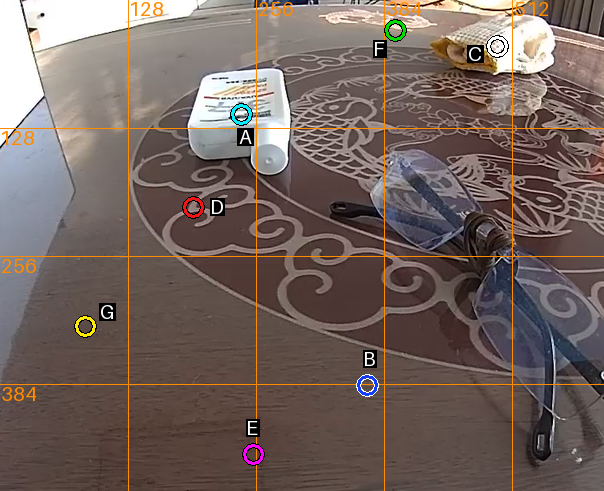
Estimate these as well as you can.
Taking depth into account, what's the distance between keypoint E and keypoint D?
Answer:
11.7 centimetres
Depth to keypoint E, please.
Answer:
11.8 centimetres
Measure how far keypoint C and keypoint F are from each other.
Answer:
14.4 centimetres
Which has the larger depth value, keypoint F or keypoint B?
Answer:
keypoint F
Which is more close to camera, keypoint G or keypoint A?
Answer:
keypoint G
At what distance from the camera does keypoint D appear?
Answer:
20.6 centimetres
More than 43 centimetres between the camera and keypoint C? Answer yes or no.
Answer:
no
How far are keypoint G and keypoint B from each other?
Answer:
9.7 centimetres
